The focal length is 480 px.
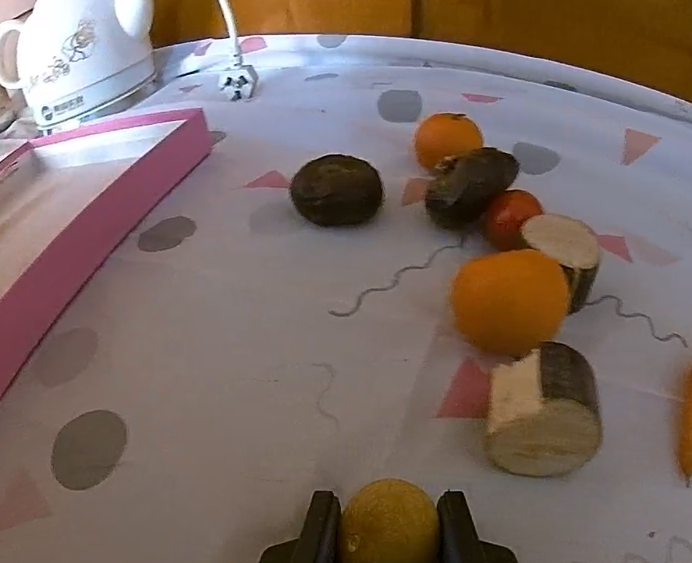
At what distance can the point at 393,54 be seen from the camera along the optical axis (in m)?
0.426

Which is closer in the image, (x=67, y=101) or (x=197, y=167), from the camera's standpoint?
(x=197, y=167)

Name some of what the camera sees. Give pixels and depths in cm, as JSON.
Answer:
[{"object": "tablecloth", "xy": [211, 379], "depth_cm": 15.7}, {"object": "yellow-green round fruit", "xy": [388, 537], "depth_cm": 9.1}, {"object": "red fruit", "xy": [511, 215], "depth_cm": 19.8}]

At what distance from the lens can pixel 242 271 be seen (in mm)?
202

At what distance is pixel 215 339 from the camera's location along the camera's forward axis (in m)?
0.172

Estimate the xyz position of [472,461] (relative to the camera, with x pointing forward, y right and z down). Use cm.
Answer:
(12.9, 3.7, 5.2)

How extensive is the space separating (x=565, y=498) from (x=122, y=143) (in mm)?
337

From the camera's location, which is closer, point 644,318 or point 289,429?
point 289,429

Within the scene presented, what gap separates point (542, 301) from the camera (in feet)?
0.473

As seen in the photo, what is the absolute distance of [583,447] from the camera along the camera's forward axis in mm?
112

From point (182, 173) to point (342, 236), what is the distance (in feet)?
0.391

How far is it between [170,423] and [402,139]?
223 millimetres

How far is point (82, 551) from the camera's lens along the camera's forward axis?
109 mm

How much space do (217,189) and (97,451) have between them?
0.163 m

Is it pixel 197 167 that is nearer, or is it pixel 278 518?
pixel 278 518

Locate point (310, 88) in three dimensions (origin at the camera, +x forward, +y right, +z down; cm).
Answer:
(39.4, -3.3, -16.8)

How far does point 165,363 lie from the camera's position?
0.538ft

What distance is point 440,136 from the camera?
24.9cm
